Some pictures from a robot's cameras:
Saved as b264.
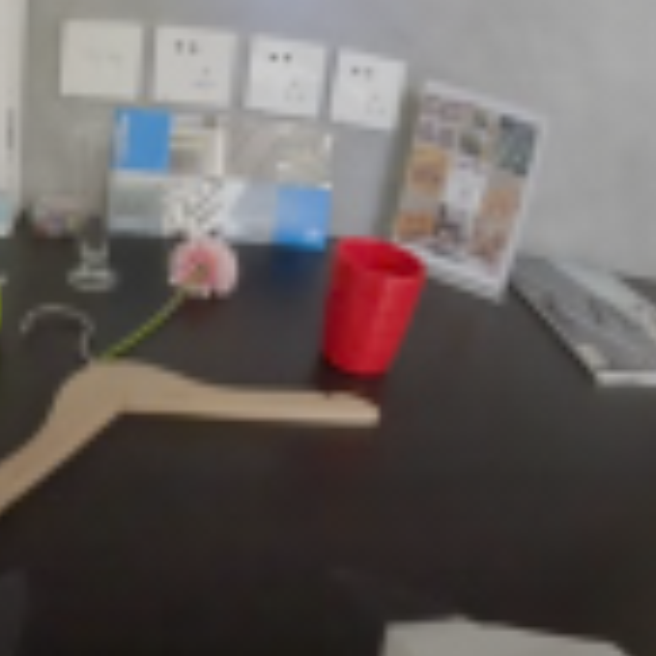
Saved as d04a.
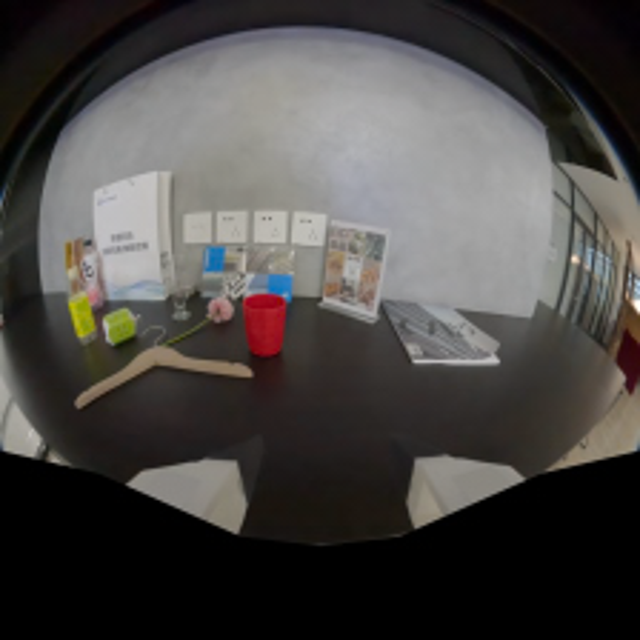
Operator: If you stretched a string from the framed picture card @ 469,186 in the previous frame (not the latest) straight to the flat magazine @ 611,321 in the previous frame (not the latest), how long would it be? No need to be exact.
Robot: 25 cm
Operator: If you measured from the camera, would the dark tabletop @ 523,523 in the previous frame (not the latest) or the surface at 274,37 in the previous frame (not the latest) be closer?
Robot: The dark tabletop @ 523,523 in the previous frame (not the latest) is closest.
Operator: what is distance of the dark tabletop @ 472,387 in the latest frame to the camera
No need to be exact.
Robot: Roughly 37 cm.
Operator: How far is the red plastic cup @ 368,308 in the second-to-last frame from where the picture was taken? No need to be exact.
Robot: 43 cm.
